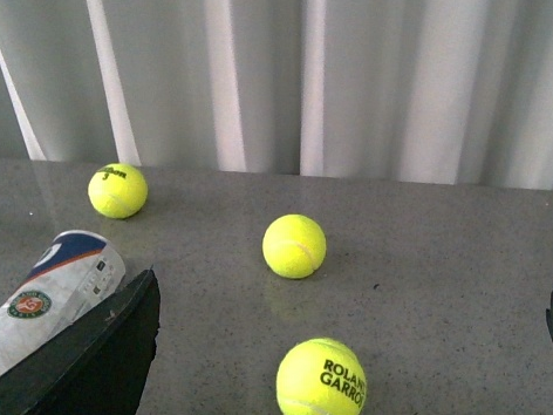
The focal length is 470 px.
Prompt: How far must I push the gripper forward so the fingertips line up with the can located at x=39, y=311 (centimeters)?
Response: 19.5

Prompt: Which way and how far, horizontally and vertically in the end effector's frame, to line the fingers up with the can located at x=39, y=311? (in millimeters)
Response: left: 227, down: 209

